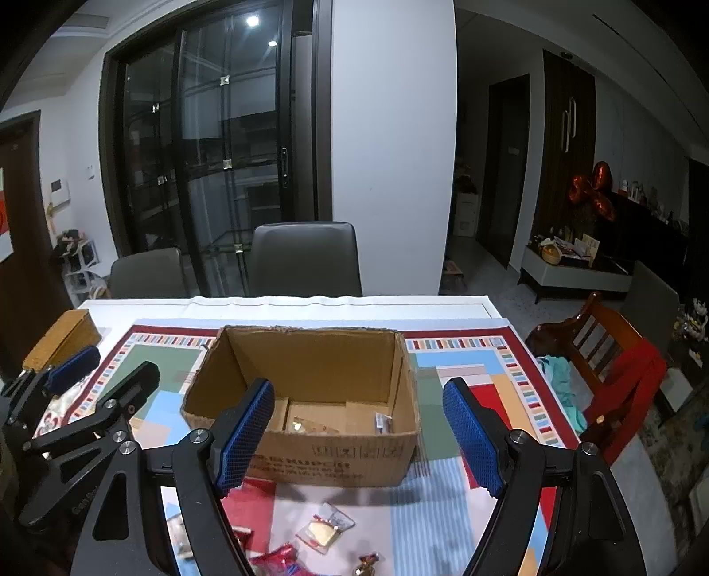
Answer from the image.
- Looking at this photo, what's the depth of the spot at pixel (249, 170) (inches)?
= 49.3
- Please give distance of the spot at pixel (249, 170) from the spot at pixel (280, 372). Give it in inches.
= 50.8
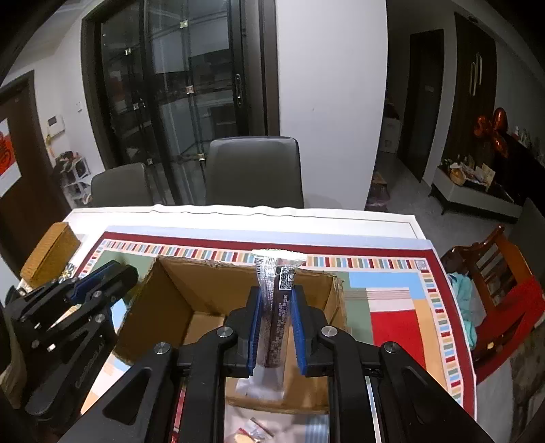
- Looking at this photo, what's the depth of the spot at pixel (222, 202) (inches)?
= 32.5
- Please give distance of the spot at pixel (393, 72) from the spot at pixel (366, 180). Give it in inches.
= 105.8
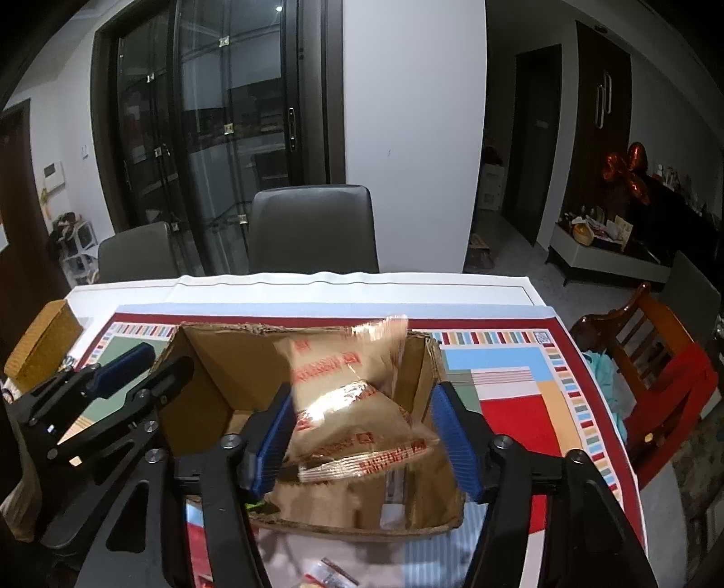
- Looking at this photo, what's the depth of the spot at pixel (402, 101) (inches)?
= 34.7
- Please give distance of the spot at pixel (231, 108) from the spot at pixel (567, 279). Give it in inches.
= 98.9
